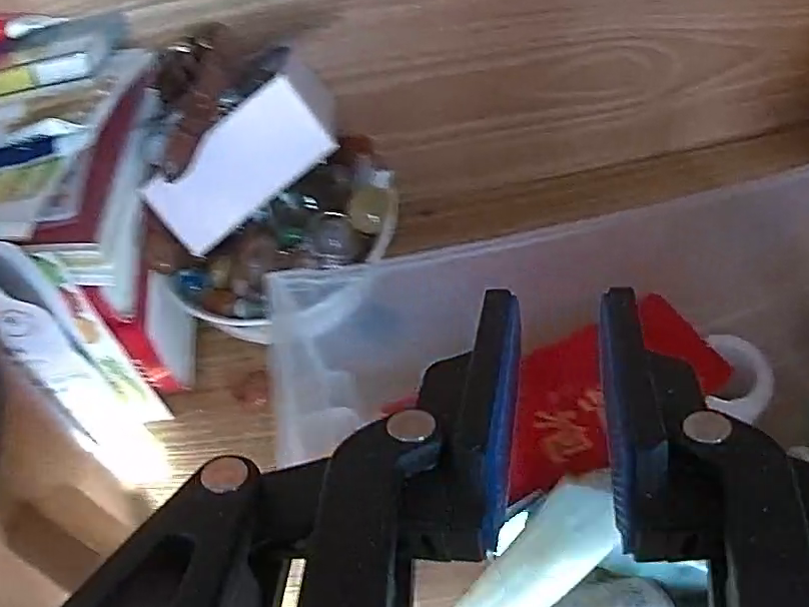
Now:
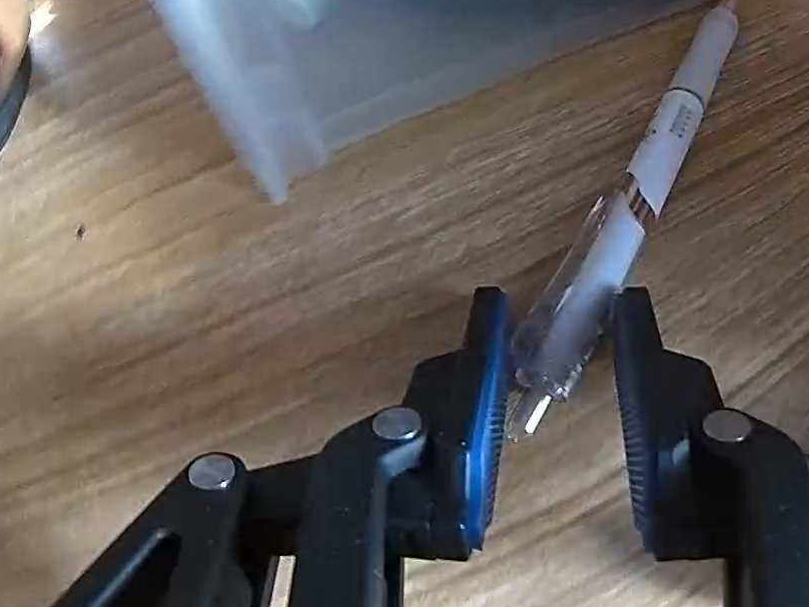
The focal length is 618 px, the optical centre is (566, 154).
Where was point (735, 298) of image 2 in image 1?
out of view
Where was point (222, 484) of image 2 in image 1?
on the gripper
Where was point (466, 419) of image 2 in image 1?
on the gripper
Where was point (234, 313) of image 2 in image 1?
out of view
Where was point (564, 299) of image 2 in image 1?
out of view
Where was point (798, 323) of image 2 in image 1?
out of view
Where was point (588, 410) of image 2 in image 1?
out of view
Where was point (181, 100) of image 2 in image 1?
out of view
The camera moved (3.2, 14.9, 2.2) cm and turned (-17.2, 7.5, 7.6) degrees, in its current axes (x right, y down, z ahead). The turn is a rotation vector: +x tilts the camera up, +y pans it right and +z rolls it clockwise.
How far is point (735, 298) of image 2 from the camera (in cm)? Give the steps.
Same point in image 1: out of view, so can't triangulate
Depth by eye ~ 13.7 cm
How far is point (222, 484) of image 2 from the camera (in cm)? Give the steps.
Same point in image 1: it moves with the camera, so can't triangulate
Depth by eye ~ 6.3 cm
